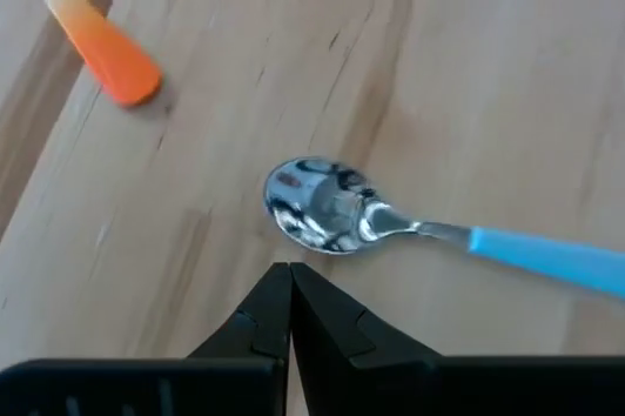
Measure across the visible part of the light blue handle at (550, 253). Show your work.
Real size ≈ 1.1 cm
Endpoints: (547, 275), (553, 240)
Size in the image = √((553 − 547)² + (275 − 240)²) = 36 px
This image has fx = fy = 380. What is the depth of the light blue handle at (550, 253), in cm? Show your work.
Depth = focal length × real size / size in the image = 380 × 1.1 / 36 = 11.6 cm
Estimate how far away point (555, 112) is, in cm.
13.1
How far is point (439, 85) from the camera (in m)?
0.13
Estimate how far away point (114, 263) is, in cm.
11.2
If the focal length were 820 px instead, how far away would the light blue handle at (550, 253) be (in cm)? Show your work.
Depth = focal length × real size / size in the image = 820 × 1.1 / 36 = 25.1 cm
